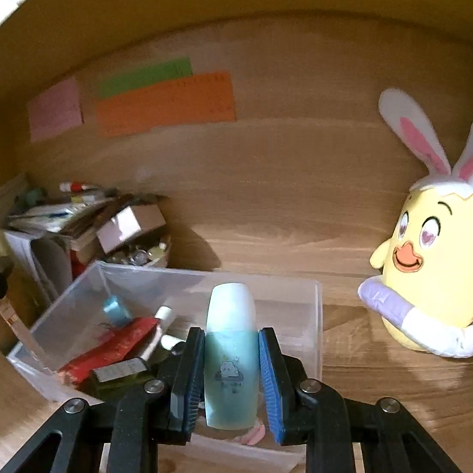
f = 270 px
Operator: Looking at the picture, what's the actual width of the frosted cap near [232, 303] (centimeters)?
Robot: 2 cm
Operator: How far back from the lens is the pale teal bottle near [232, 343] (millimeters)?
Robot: 114 mm
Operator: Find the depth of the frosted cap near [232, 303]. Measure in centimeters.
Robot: 13 cm
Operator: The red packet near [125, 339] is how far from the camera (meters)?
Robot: 0.26 m
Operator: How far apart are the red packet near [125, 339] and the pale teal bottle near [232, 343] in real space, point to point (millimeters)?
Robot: 192 mm
